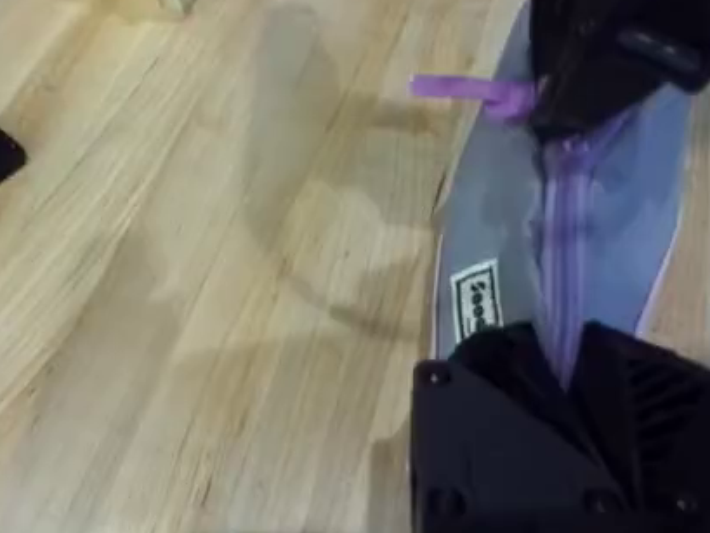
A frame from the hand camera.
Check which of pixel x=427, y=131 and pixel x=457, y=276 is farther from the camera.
Pixel x=427, y=131.
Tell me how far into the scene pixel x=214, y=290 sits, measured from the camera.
29.3 centimetres.
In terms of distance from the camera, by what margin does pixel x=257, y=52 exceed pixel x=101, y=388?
9.5 centimetres.
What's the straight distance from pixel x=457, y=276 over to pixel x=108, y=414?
15.6 centimetres.
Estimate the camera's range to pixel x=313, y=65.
36.2 centimetres.
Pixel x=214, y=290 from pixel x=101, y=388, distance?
6.2 centimetres.
